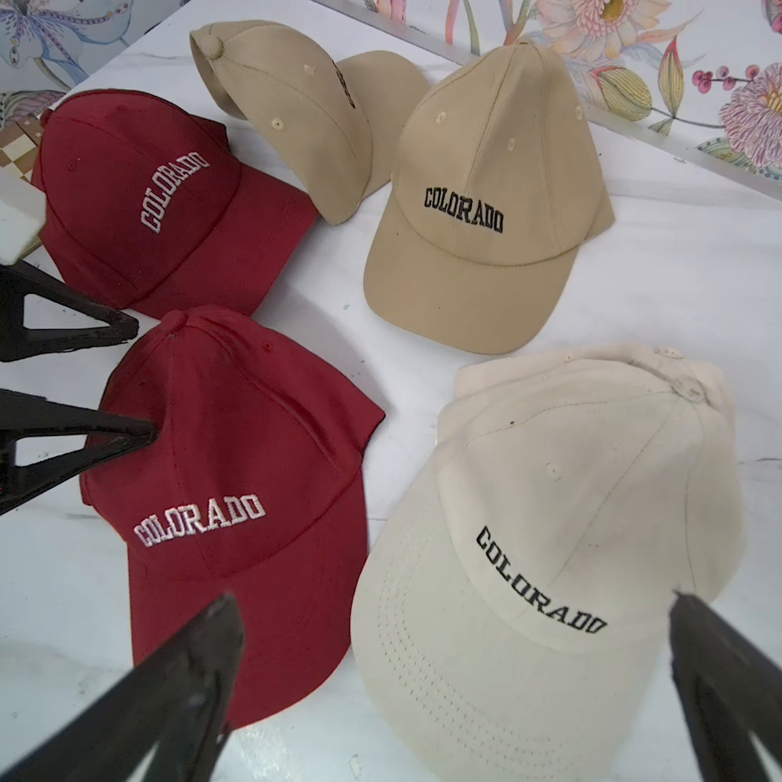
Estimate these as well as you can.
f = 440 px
| TCP correction for the tan cap at pixel (496,207) | right: 30 mm, up: 45 mm |
| the tan cap at pixel (496,207) offset from the gripper tips along pointing direction | 295 mm |
